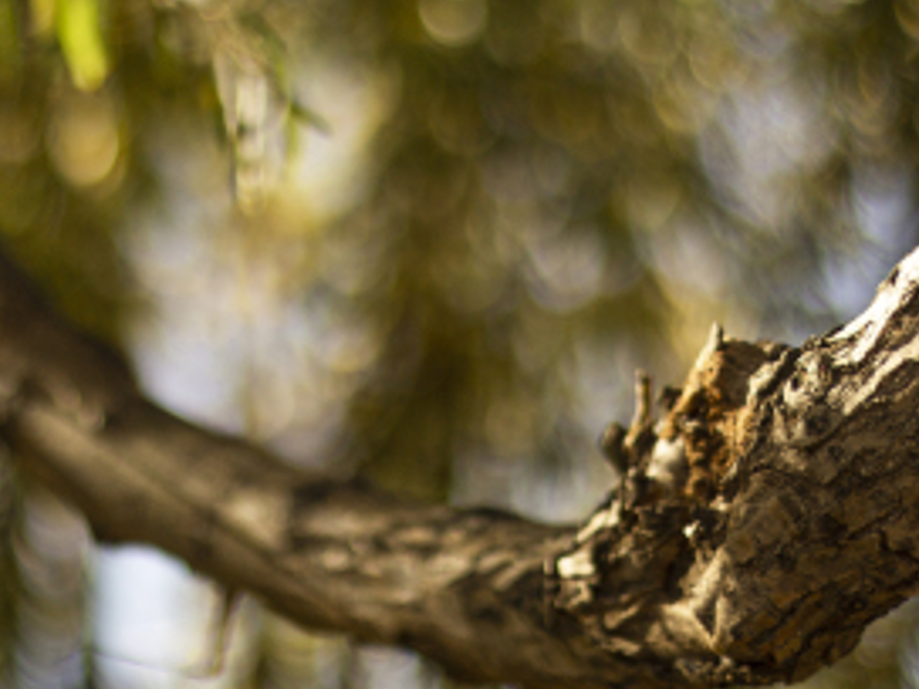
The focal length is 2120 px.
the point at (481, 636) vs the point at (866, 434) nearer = the point at (866, 434)
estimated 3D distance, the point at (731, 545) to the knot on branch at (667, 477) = 4 centimeters
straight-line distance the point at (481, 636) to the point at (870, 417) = 22 centimeters
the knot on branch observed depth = 79 centimeters
